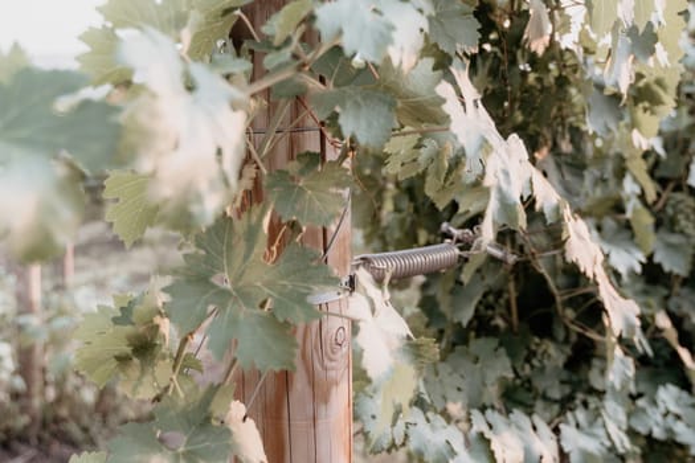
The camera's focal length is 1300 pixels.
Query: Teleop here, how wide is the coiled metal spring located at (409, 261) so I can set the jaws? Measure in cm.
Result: Maybe 2.8 centimetres.
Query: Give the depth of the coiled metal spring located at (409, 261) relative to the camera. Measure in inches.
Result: 53.6 inches or so.
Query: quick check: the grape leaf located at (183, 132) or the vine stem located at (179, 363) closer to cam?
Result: The grape leaf sits closer.
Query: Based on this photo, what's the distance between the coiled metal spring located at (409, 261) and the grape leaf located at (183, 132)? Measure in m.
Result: Around 0.533 metres, point to point.
